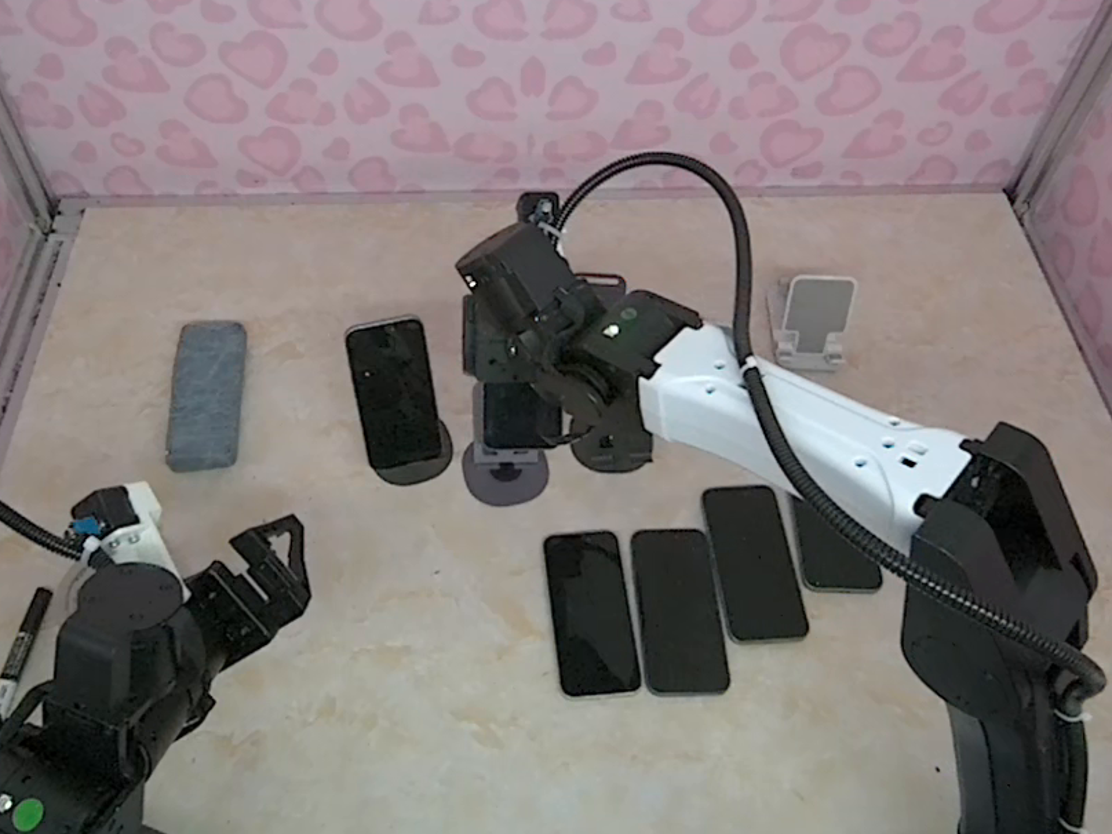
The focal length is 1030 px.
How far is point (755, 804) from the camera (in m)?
0.81
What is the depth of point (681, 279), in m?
1.16
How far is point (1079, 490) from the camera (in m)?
0.99
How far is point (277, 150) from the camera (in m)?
1.21
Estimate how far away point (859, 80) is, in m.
1.15
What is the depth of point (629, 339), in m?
0.63
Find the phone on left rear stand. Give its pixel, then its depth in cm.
(390, 361), 91.0 cm
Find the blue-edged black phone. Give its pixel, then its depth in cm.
(685, 649), 87.5 cm
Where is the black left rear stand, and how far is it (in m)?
(403, 451), 0.943 m
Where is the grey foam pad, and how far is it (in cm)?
(206, 392), 102.0 cm
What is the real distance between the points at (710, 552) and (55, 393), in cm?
66.7
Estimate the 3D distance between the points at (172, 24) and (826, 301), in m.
0.73
